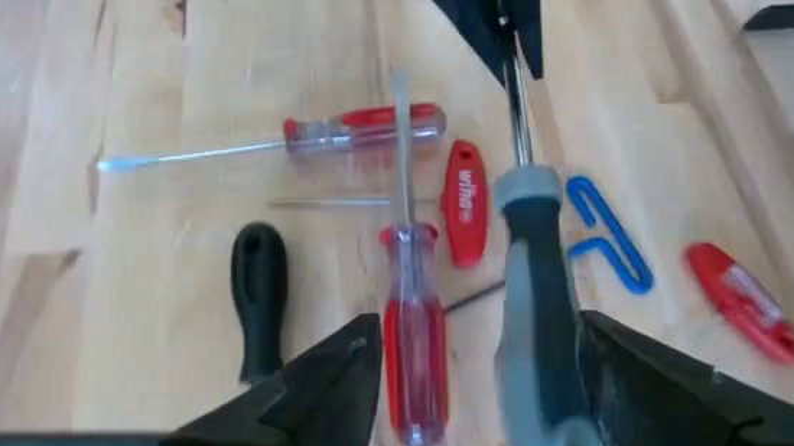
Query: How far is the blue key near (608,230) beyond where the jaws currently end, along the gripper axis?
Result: About 6.6 in, forward only.
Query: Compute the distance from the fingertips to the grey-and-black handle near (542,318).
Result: About 0.8 in.
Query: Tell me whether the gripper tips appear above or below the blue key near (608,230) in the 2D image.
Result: The gripper tips appear below the blue key near (608,230) in the 2D image.
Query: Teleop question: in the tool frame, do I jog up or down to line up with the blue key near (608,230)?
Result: The gripper should go down.
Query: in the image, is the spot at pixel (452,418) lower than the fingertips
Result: Yes.
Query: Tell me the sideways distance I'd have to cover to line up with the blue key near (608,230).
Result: Approximately 3.6 in to the right.
